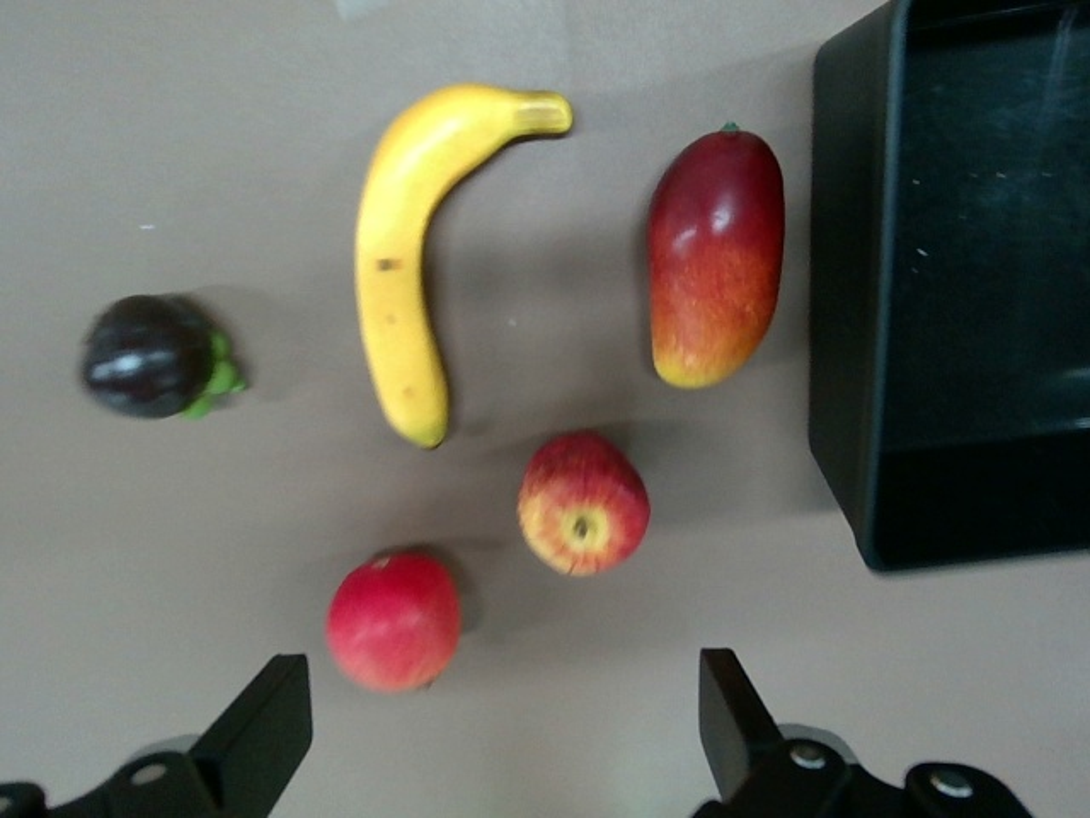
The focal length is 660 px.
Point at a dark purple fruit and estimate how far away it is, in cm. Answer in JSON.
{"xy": [149, 357], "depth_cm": 31.4}
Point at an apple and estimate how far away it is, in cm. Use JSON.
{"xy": [585, 506], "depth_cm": 33.1}
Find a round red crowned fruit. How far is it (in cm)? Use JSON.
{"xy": [395, 612], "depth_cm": 36.9}
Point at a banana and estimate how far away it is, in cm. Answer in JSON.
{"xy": [448, 132], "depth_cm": 28.8}
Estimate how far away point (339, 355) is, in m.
0.365
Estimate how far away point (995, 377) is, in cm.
36.9
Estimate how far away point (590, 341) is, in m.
0.361
